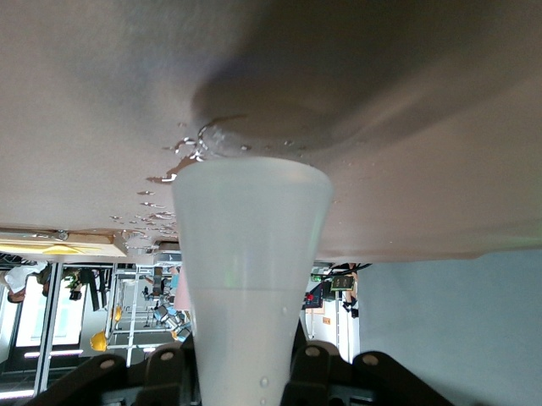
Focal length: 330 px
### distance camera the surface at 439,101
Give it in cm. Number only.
11.7

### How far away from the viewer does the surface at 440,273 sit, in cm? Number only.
162.4

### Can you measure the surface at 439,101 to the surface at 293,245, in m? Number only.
0.074

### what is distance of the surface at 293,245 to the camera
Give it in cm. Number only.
12.4

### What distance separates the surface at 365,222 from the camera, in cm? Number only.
38.0

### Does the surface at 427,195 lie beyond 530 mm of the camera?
No

